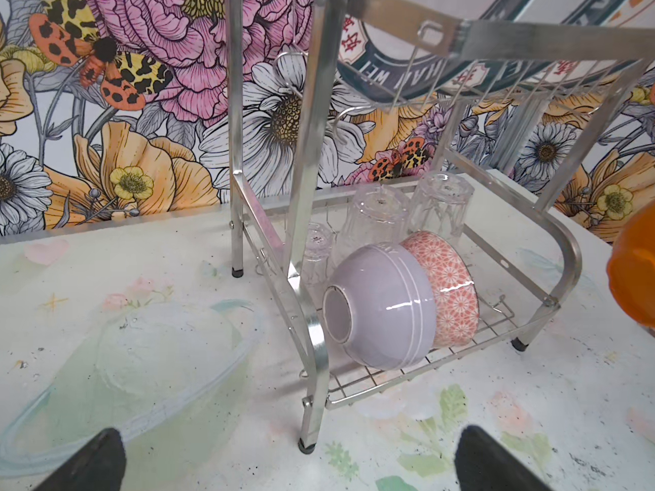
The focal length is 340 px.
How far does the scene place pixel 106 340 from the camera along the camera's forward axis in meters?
0.357

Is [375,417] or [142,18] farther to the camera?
[142,18]

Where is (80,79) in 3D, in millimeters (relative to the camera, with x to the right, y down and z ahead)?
(-311, -195, 402)

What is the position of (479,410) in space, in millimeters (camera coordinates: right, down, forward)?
(164, 170, 390)

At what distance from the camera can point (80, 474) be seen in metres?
0.071

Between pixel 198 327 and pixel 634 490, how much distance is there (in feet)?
1.543

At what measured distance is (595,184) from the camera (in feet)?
2.537

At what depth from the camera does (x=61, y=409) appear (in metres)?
0.297

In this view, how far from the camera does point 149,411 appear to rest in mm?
314

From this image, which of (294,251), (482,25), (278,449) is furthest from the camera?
(278,449)

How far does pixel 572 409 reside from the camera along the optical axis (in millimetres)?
415

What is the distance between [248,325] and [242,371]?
59 millimetres

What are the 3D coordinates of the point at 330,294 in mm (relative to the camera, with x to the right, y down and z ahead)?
(0, 44, 324)

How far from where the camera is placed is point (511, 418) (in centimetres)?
39.0

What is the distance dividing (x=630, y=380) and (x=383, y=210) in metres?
0.376

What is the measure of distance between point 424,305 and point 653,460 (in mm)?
319

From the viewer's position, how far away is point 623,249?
27.7cm

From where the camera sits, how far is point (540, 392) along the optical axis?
0.423 m

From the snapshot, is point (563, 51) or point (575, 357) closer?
point (563, 51)

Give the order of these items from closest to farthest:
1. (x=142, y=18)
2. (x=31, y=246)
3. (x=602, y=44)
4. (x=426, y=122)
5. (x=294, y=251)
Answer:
(x=602, y=44)
(x=294, y=251)
(x=142, y=18)
(x=31, y=246)
(x=426, y=122)

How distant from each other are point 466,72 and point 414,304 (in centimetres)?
16.2

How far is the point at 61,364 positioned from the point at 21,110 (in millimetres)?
298

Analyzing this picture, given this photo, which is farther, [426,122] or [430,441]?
[426,122]
